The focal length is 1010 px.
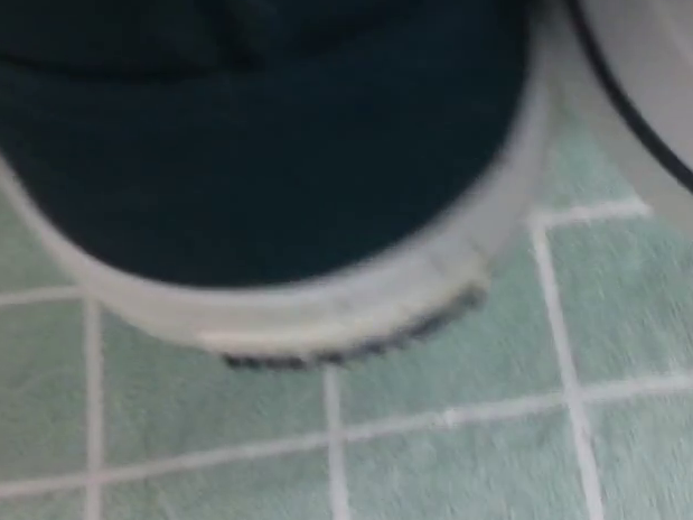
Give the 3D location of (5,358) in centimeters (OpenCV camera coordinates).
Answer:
(-7.4, 2.1, 22.9)

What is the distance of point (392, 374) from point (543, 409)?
3.3cm

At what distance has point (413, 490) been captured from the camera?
0.206 m

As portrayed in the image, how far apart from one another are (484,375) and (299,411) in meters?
0.040

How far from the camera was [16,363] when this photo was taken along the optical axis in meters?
0.228

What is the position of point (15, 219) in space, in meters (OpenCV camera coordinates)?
(-0.075, -0.009, 0.242)

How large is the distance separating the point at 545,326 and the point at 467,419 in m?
0.026

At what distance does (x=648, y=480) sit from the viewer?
0.199m

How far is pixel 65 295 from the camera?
0.233 m

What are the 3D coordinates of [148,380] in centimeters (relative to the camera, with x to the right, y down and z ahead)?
(-4.2, 2.6, 22.3)

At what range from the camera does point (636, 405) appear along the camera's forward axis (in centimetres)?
20.5

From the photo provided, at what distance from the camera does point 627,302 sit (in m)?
0.213

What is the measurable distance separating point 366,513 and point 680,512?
0.207 ft

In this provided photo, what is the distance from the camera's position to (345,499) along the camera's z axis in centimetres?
20.7

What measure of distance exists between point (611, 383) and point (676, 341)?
17 mm

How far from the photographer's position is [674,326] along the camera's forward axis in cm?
21.0

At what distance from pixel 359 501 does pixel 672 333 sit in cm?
7.4

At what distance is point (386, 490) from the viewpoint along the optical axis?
0.677 feet
